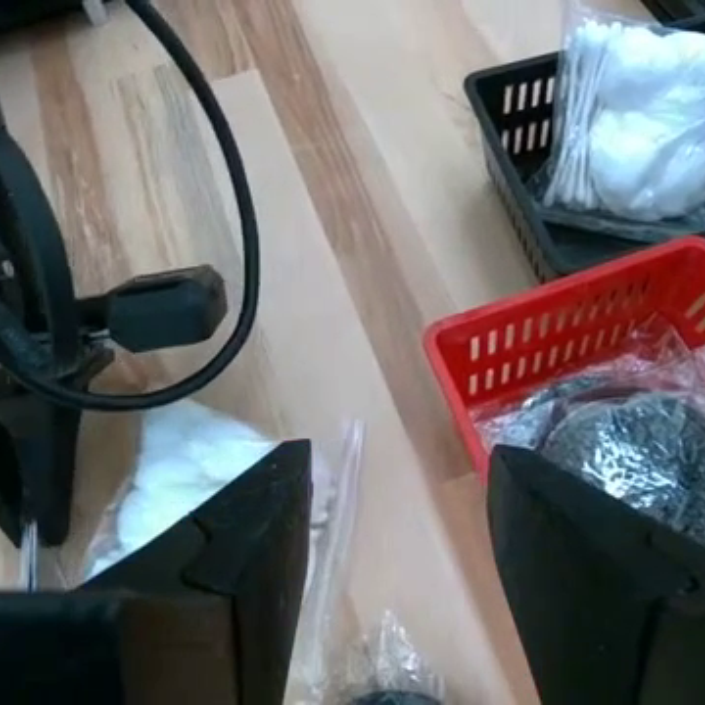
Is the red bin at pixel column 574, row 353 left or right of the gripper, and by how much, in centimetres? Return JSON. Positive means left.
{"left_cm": -8.4}
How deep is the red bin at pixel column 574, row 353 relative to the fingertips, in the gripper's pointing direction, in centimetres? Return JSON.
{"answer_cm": 14.8}
